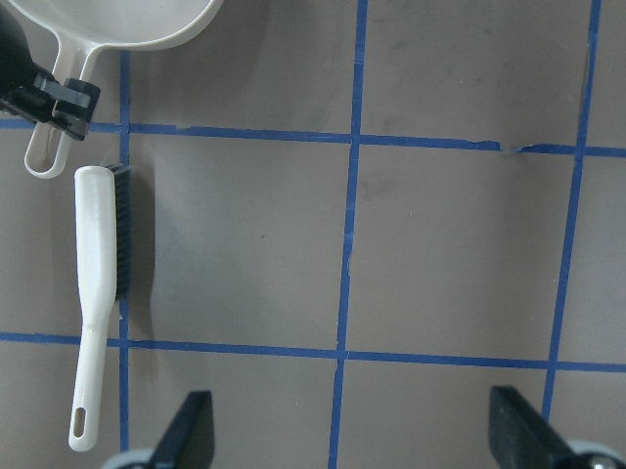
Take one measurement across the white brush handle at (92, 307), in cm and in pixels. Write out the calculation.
Physical size ≈ 27.3 cm
Edges: (90, 448), (96, 166)
Apparent size = sqrt((96 - 90)^2 + (448 - 166)^2) = 282 px
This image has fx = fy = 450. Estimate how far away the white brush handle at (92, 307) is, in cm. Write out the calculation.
Distance = focal length * physical size / apparent size = 450 * 27.3 / 282 = 43.6 cm
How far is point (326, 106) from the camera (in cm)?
47.3
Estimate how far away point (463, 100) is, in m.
0.470
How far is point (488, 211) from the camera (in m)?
0.485
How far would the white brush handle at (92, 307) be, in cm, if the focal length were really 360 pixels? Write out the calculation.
Distance = focal length * physical size / apparent size = 360 * 27.3 / 282 = 34.9 cm
